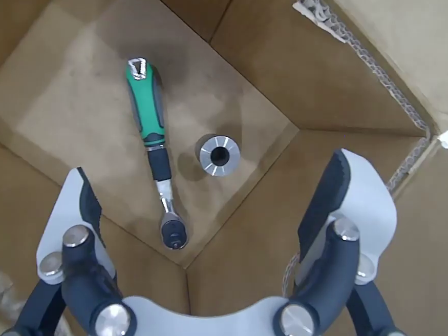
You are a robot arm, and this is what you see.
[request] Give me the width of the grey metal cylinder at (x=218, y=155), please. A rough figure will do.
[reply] Edge to edge, the grey metal cylinder at (x=218, y=155) spans 43 mm.
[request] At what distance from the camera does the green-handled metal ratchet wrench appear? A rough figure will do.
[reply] As far as I can tell, the green-handled metal ratchet wrench is 242 mm from the camera.
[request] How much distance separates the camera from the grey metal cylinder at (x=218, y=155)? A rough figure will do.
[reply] The estimated depth of the grey metal cylinder at (x=218, y=155) from the camera is 255 mm.
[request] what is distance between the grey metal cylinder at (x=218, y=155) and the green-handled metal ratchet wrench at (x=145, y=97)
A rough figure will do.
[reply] The segment joining the grey metal cylinder at (x=218, y=155) and the green-handled metal ratchet wrench at (x=145, y=97) has a length of 92 mm.
